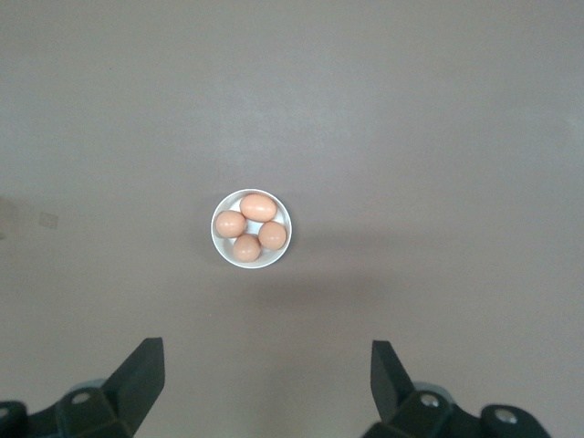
| distance camera to pixel 293,101 | 54 cm. |
| pixel 373,62 depth value | 54 cm. |
| pixel 556,359 z-depth | 60 cm. |
| 3D dist pixel 318,192 to pixel 373,62 | 21 cm. |
| est. distance pixel 412,364 to pixel 376,332 | 9 cm. |
